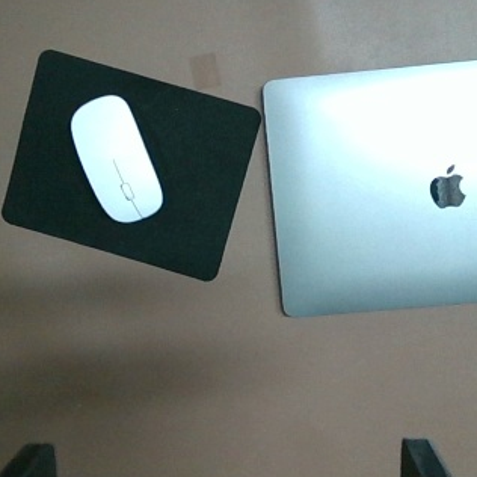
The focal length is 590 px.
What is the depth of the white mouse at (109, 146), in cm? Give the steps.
Actual size ≈ 11.1 cm
Edge pixels: (91, 100), (138, 219)
Apparent size = √((138 - 91)² + (219 - 100)²) = 128 px
Distance from the camera = focal length · actual size / apparent size = 590 · 11.1 / 128 = 51.2 cm
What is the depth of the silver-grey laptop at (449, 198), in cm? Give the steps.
Actual size ≈ 21.0 cm
Edge pixels: (437, 65), (460, 303)
Apparent size = √((460 - 437)² + (303 - 65)²) = 239 px
Distance from the camera = focal length · actual size / apparent size = 590 · 21.0 / 239 = 51.8 cm
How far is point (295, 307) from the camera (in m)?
0.533
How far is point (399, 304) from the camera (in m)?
0.527
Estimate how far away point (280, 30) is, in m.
0.509
